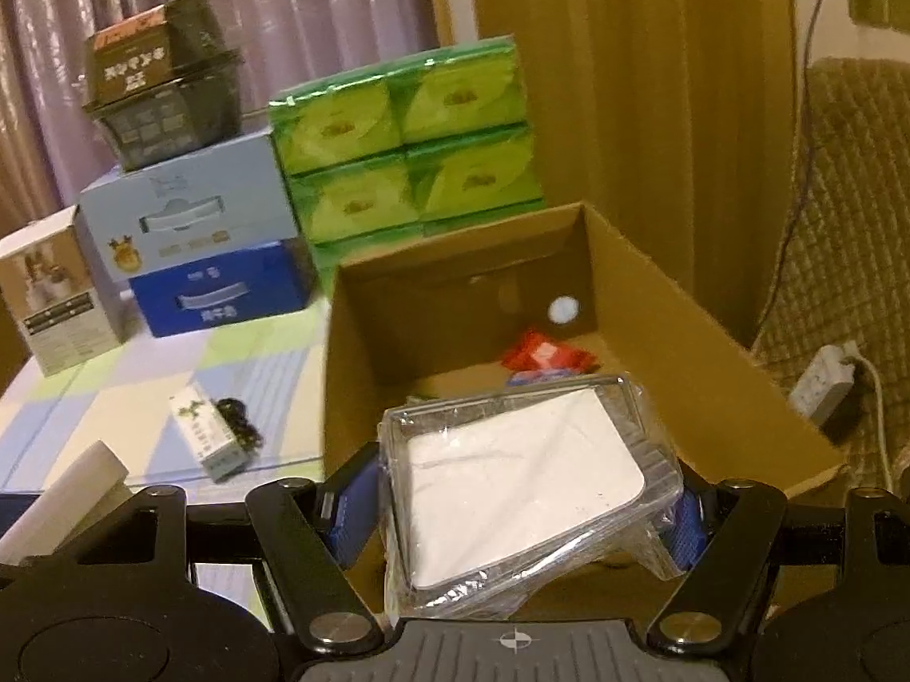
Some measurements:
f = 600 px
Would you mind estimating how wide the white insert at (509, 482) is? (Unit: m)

Roughly 0.048 meters

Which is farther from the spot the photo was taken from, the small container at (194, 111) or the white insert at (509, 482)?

The small container

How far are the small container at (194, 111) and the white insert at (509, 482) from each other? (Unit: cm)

Roughly 61.6 centimeters

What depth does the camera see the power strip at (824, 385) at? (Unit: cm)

Roughly 71.3 centimeters

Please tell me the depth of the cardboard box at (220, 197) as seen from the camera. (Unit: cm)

Roughly 60.4 centimeters

